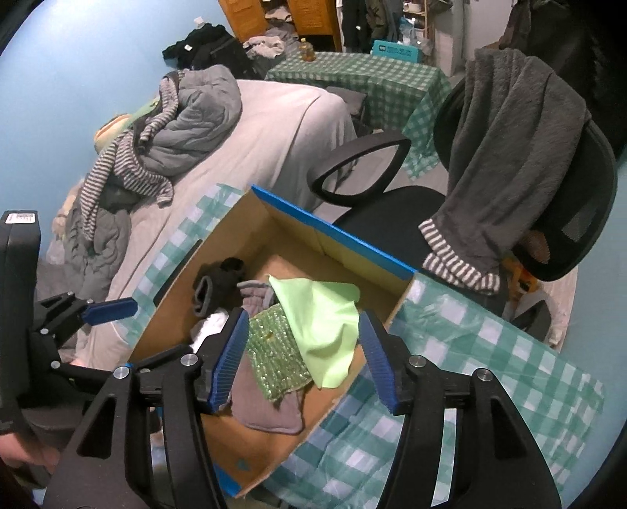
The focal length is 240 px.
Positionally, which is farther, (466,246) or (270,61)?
(270,61)

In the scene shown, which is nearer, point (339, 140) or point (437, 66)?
point (339, 140)

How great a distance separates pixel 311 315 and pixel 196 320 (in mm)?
176

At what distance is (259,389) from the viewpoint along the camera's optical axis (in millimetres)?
266

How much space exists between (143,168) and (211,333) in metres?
0.895

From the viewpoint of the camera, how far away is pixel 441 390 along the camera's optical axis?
0.215 ft

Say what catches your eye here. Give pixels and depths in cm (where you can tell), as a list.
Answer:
- grey towel [509,156]
- black office chair [368,164]: 128.7 cm
- light green cloth [321,313]: 30.5 cm

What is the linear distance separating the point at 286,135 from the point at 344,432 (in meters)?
0.954

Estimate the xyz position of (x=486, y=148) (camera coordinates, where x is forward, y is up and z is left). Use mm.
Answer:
(357, 218, -379)

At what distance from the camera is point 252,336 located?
0.862 ft

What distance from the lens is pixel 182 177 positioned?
0.936m

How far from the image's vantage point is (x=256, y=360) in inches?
10.34

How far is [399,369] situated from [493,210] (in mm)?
525

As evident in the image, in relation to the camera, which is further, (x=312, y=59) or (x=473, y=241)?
(x=312, y=59)

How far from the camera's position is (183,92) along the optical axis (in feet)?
2.781

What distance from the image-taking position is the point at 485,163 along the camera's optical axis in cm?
37.9

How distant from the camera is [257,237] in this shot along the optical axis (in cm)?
35.8

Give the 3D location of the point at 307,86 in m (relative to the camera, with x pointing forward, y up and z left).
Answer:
(1.018, 0.851, -0.018)
